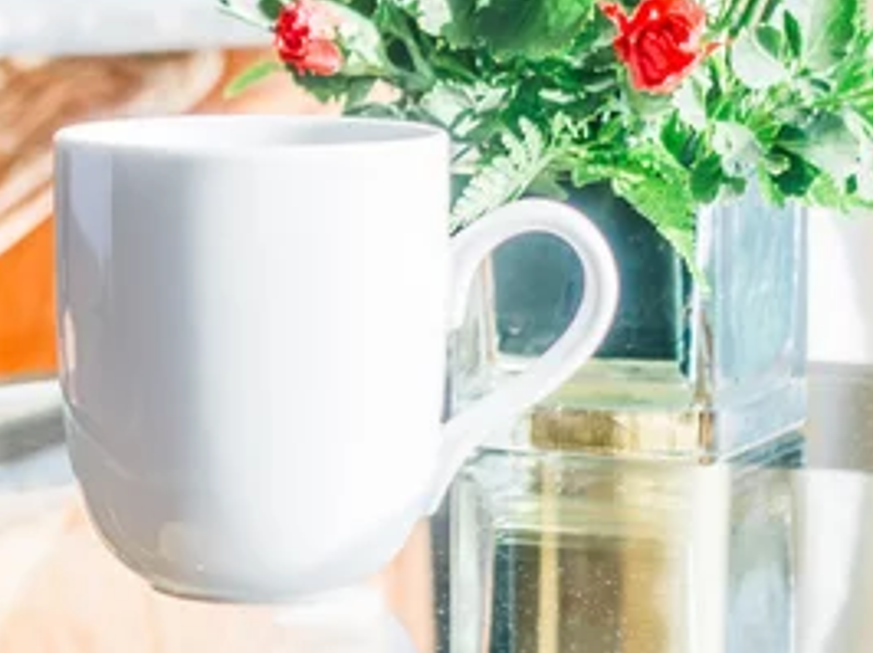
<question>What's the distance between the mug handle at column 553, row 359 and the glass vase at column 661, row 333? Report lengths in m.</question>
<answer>My estimate is 0.15 meters.</answer>
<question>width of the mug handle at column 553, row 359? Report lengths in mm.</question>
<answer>35 millimeters, roughly.</answer>
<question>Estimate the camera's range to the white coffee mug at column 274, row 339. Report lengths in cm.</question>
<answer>Maybe 79 centimeters.</answer>
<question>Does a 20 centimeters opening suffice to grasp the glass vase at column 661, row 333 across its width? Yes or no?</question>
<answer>Yes</answer>
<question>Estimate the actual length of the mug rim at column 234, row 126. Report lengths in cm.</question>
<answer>About 9 centimeters.</answer>
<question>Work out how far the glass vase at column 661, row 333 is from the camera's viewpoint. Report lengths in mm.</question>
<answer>The camera is 987 millimeters from the glass vase at column 661, row 333.</answer>
